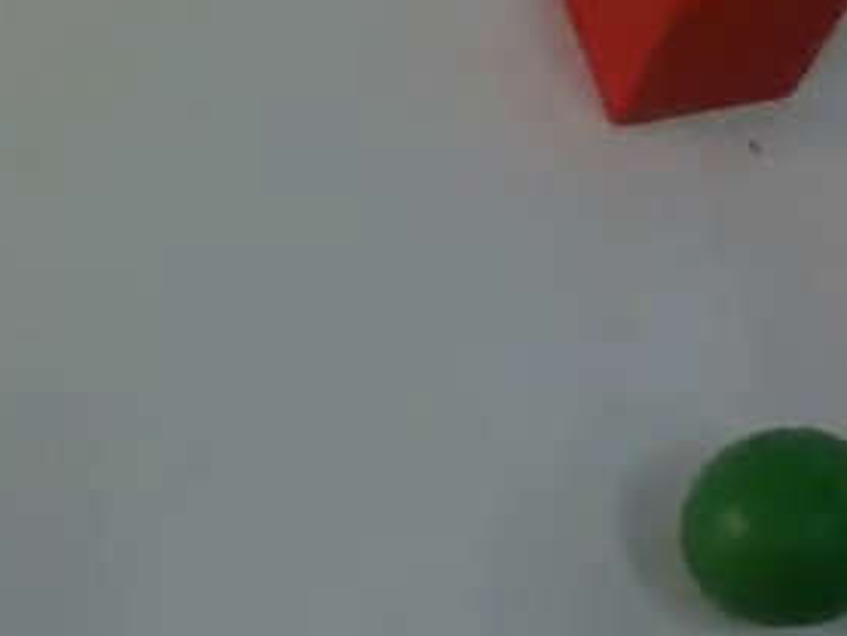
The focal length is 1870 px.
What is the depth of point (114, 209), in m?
0.44
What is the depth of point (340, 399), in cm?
42.8
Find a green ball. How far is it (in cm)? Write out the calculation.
Position in the image: (787, 527)
Opposite edges: (782, 430), (797, 626)
Apparent span = √((797 − 782)² + (626 − 430)²) = 197 px
Physical span ≈ 4.1 cm
Distance = focal length × physical span / apparent span = 1870 × 4.1 / 197 = 38.9 cm
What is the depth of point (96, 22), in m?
0.46
